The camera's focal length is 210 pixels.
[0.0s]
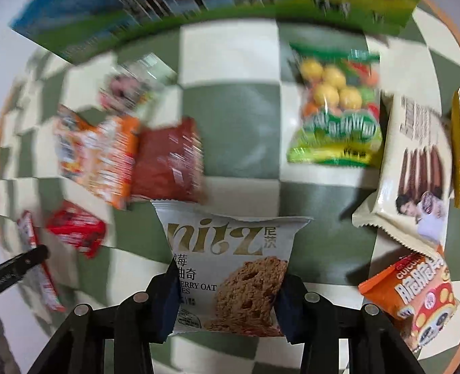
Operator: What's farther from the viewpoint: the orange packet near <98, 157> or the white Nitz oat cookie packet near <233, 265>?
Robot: The orange packet
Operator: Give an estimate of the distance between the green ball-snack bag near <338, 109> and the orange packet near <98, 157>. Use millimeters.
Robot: 166 mm
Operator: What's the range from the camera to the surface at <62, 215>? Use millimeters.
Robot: 155 mm
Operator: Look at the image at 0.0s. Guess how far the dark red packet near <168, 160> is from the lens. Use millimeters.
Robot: 136 mm
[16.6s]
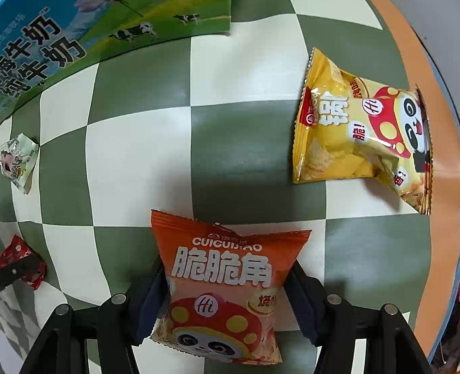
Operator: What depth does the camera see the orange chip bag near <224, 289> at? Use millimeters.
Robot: 86 mm
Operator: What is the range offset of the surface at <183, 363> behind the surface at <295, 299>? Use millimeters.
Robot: 28 mm
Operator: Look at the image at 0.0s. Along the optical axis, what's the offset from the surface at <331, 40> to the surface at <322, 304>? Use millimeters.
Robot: -46 mm
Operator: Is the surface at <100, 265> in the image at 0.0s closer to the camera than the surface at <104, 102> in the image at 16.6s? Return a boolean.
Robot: False
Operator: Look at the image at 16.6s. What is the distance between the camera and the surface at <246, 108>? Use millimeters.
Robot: 117 mm
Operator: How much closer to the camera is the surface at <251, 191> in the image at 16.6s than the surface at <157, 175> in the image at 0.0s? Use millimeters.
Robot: 21 mm
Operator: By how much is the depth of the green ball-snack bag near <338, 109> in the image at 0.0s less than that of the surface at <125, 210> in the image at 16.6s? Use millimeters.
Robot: 28 mm
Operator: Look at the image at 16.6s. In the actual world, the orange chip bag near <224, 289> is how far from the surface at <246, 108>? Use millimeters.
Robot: 98 mm
